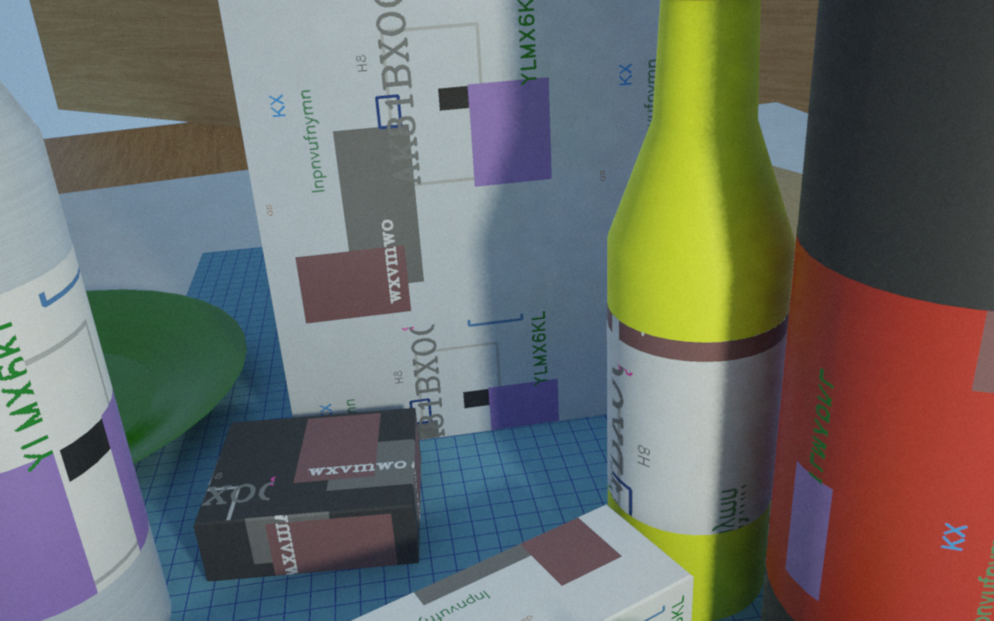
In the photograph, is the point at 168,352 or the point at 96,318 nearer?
the point at 168,352

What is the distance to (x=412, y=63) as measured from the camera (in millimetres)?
369

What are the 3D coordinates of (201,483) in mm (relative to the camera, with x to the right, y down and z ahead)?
(-139, 81, 423)

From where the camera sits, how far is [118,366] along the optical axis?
52.5 centimetres

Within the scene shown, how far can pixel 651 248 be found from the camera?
10.84 inches

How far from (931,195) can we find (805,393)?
0.07 meters

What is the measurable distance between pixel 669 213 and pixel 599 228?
0.465 feet

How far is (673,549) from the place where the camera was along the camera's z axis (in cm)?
31.6

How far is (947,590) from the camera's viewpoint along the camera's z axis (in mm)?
234

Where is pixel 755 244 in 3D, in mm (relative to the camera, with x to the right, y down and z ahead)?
(78, -20, 270)

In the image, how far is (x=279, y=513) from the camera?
352mm

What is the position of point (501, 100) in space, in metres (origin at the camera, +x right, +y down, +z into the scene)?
(0.002, -0.089, 0.381)

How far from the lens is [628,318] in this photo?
29.1 cm

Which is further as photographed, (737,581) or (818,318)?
(737,581)

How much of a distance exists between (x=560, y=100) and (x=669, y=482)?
0.561ft

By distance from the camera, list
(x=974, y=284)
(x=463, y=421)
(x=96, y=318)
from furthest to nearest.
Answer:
(x=96, y=318)
(x=463, y=421)
(x=974, y=284)

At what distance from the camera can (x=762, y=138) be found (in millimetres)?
275

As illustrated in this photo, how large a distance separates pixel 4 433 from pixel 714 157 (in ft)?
0.73

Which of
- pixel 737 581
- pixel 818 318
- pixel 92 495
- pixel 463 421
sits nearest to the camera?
pixel 818 318

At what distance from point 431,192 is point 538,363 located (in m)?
0.10

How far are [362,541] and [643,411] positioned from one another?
131mm

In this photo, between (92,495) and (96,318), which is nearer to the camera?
(92,495)

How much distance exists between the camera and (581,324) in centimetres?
43.2
